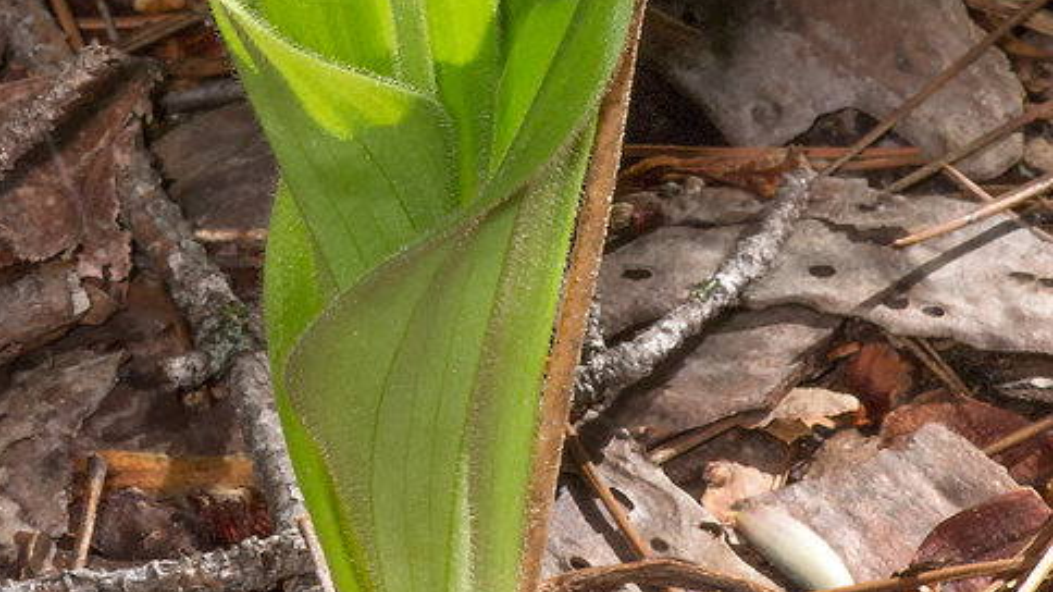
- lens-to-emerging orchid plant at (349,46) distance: 8in
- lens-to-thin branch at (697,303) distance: 10in
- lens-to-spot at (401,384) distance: 8in
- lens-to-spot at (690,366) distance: 10in
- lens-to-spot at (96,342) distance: 11in
